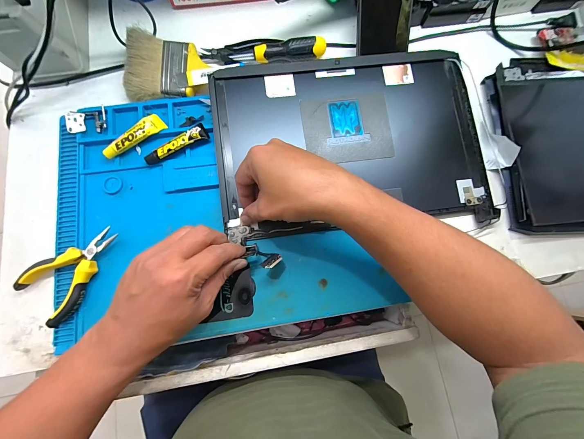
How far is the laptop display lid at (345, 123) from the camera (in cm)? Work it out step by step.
Opposite edges: (216, 155), (478, 136)
Physical size ≈ 36.2 cm
Size in the image = √((478 - 216)² + (155 - 136)²) = 263 px
Focal length ≈ 260 px
Distance from the camera = focal length × physical size / size in the image = 260 × 36.2 / 263 = 35.8 cm
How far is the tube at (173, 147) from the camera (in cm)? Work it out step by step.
Opposite edges: (144, 159), (206, 130)
Physical size ≈ 9.0 cm
Size in the image = √((206 - 144)² + (159 - 130)²) = 68 px
Distance from the camera = focal length × physical size / size in the image = 260 × 9.0 / 68 = 34.4 cm
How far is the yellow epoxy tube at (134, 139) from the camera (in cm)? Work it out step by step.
Opposite edges: (102, 152), (161, 119)
Physical size ≈ 9.0 cm
Size in the image = √((161 - 102)² + (152 - 119)²) = 68 px
Distance from the camera = focal length × physical size / size in the image = 260 × 9.0 / 68 = 34.4 cm
